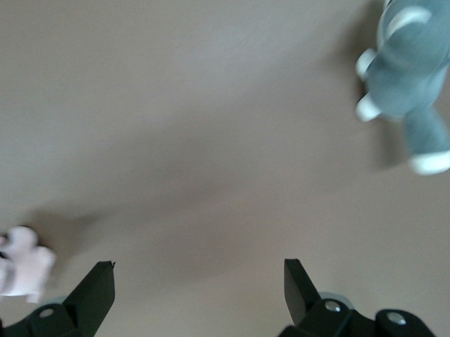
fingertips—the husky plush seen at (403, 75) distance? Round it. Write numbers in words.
forty centimetres
